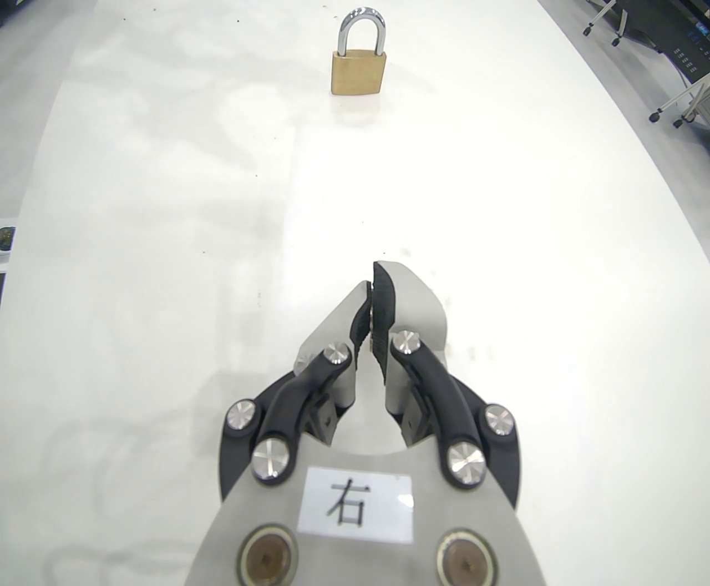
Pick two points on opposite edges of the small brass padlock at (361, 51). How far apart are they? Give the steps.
True size ≈ 4.0 cm
Edge pixels: (336, 49), (385, 54)
Size in pixels = sqrt((385 - 336)^2 + (54 - 49)^2) = 49 px
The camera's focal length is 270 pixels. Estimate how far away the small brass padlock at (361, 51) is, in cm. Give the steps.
Distance = focal length * true size / size in pixels = 270 * 4.0 / 49 = 22.0 cm
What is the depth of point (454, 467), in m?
0.056
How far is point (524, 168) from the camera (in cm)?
23.8
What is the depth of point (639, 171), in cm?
27.0
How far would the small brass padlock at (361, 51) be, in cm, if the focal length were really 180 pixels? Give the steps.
Distance = focal length * true size / size in pixels = 180 * 4.0 / 49 = 14.7 cm
